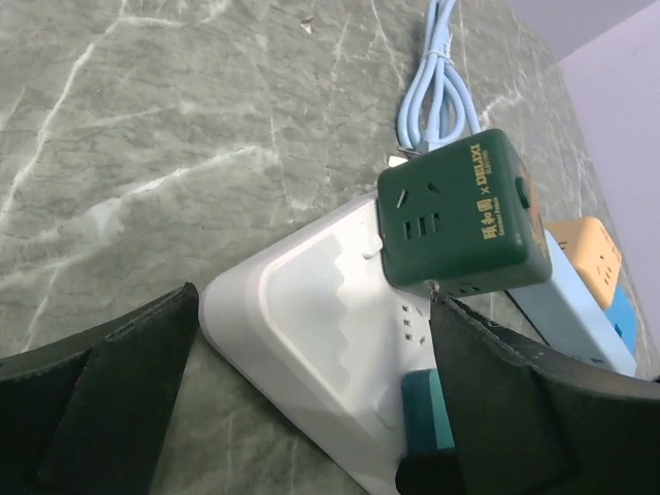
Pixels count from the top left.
between the white power strip near <309, 330> and the dark green cube adapter near <459, 222> which is further from camera
a. the dark green cube adapter
b. the white power strip
-> a
How far into the scene is the light blue strip near <578, 320>, counting from the camera?
a. 0.156 m
b. 0.565 m
c. 0.297 m
-> c
the teal plug near <425, 407> further than 0.2 m from cam
a. Yes
b. No
-> b
distance from camera to point <172, 436>?
a. 0.285 m
b. 0.137 m
-> b
What depth would a depth sensor at the camera report for point <579, 285>?
a. 0.297 m
b. 0.137 m
c. 0.643 m
d. 1.391 m
-> a
Does the gap between the lens and point <646, 234> exceed 0.3 m?
a. Yes
b. No
-> a
